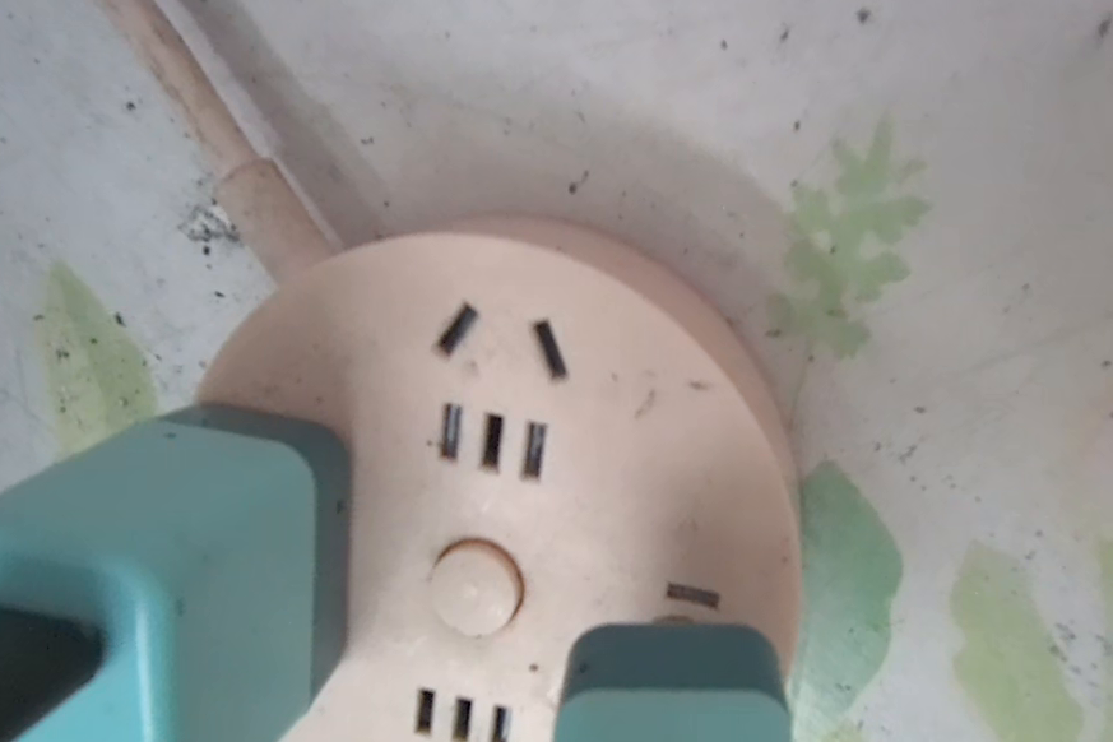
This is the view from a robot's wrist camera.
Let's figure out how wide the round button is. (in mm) About 14 mm.
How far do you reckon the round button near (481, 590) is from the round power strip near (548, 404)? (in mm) About 29 mm.
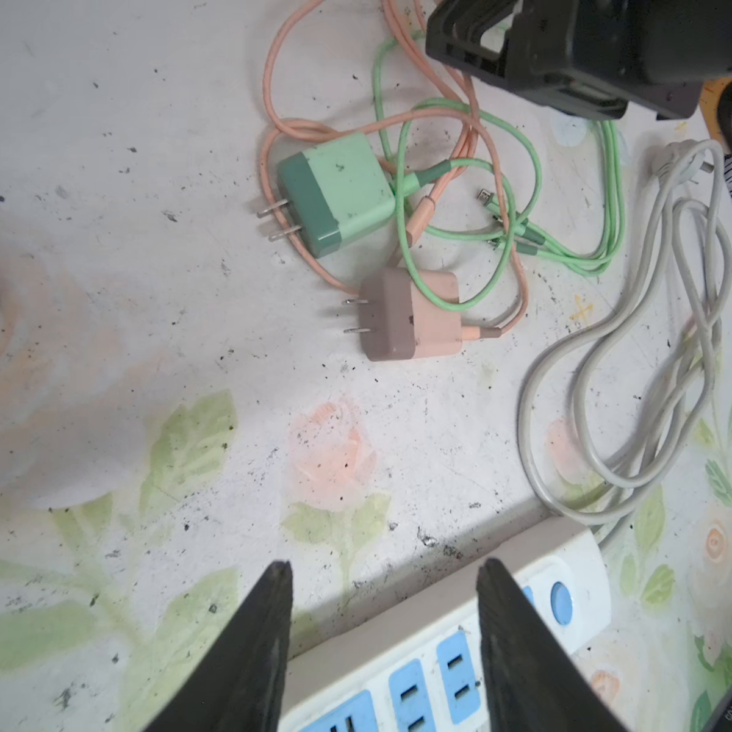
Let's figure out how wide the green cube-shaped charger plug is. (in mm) About 48 mm.
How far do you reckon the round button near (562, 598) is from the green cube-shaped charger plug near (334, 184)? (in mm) About 225 mm.
